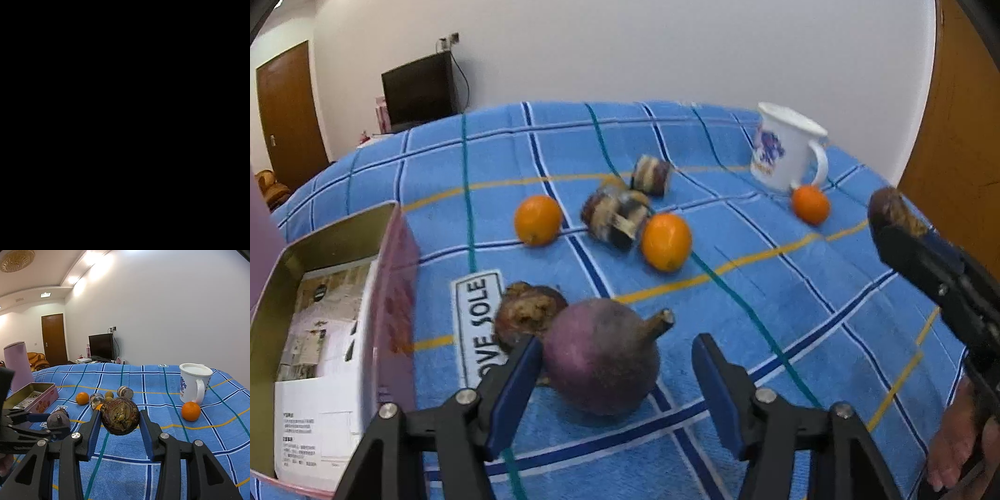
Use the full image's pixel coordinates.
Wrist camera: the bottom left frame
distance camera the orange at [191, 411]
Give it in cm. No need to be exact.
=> 22 cm
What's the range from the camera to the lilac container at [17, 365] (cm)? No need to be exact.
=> 35 cm
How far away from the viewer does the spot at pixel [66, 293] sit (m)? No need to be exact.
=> 3.16 m
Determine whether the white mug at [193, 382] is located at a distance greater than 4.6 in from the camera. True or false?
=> true
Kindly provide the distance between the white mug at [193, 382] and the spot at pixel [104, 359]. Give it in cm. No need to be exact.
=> 185 cm
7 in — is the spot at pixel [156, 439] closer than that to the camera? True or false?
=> true
